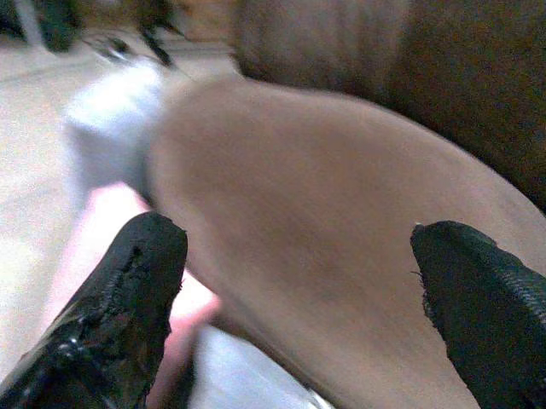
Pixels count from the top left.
Input: Checking: how far is the sofa seat located at (x=324, y=221) from my camera right now in cm? Number only.
Output: 37.5
Input: Checking: how far is the point at (x=135, y=388) from my camera right now in cm? Number only.
Output: 6.6
Input: Can you tell how far the point at (x=387, y=75) is from the camera in cm? Number only.
Output: 67.7
